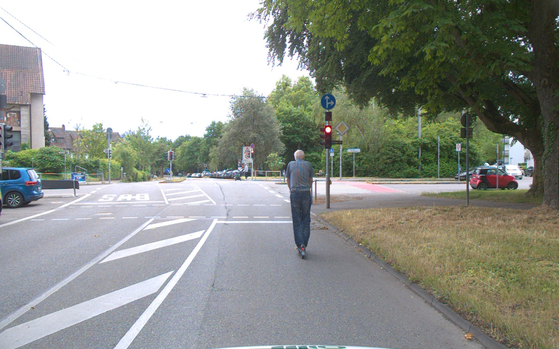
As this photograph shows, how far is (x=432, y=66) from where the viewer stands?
11828mm

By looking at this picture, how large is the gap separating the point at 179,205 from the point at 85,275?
12860 millimetres

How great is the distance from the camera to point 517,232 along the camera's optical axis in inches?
325

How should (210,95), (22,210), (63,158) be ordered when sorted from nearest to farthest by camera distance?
(22,210) → (210,95) → (63,158)

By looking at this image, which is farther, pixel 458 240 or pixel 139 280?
pixel 458 240

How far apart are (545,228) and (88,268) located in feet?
26.0

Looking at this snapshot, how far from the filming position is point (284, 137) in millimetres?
67081

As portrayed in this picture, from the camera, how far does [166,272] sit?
7.11 metres

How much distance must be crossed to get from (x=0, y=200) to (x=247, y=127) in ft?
146

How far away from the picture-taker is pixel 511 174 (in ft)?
103

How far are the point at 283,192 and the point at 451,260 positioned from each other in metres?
21.7

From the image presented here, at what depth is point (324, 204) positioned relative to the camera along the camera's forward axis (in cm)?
2060

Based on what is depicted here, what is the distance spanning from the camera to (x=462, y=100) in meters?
20.0

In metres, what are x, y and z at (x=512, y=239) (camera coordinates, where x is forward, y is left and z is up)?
(7.50, -3.64, -1.03)

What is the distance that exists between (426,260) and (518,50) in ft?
20.8

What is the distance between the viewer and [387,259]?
7.76 meters

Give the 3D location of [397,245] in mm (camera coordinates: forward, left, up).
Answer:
(8226, -1979, -1232)

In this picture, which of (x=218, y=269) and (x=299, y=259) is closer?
(x=218, y=269)

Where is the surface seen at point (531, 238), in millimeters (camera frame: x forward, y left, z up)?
(7431, -3911, -1001)

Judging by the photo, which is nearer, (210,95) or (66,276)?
(66,276)

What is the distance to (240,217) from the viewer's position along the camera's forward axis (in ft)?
50.3

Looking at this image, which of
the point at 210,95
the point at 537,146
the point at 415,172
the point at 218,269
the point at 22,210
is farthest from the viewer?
the point at 537,146

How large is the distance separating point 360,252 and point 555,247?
3.44 meters
